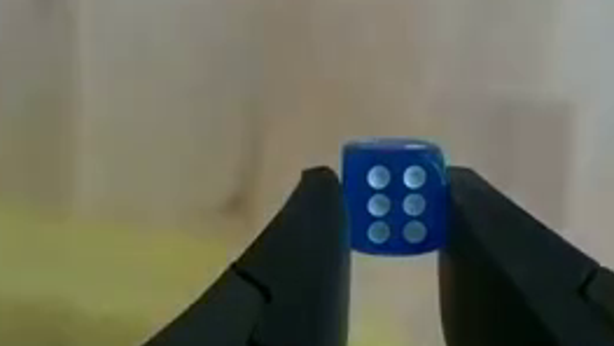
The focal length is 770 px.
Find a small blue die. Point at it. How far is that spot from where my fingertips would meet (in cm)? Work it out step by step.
Where the fingertips would meet: pixel (409, 214), depth ≈ 10.9 cm
Small blue die: pixel (393, 167), depth ≈ 10.5 cm
Forward = object depth − fingertip depth = 10.5 − 10.9 = -0.4 cm
Right of the fingertips ≈ -0.3 cm
Down from the fingertips ≈ -0.7 cm
Distance = √(forward² + right² + down²) = √((-0.4)² + (-0.3)² + (-0.7)²) = 0.9 cm
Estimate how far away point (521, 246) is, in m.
0.080
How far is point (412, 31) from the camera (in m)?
0.205
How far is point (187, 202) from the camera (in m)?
0.201
